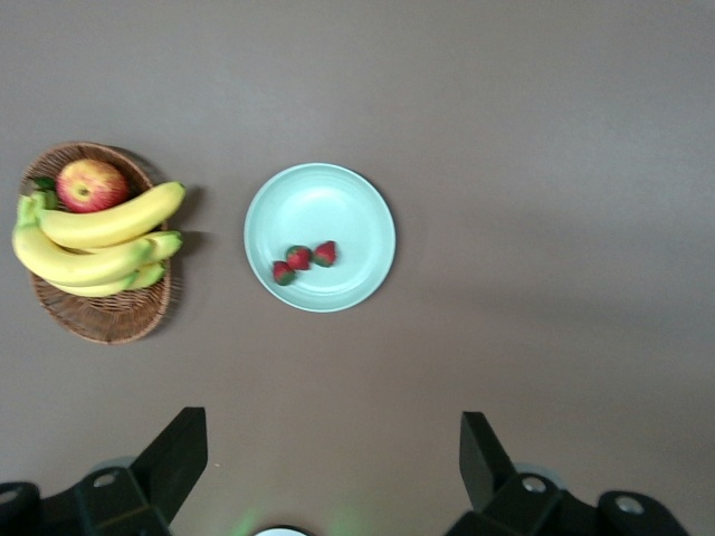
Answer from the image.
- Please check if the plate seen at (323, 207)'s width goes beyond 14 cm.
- Yes.
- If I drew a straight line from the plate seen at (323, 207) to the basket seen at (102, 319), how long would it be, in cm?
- Going straight from the plate seen at (323, 207) to the basket seen at (102, 319) covers 36.9 cm.
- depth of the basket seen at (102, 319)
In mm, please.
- The estimated depth of the basket seen at (102, 319) from the camera is 632 mm.
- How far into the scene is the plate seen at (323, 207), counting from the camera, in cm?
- In this image, the depth of the plate seen at (323, 207) is roughly 58.2 cm.
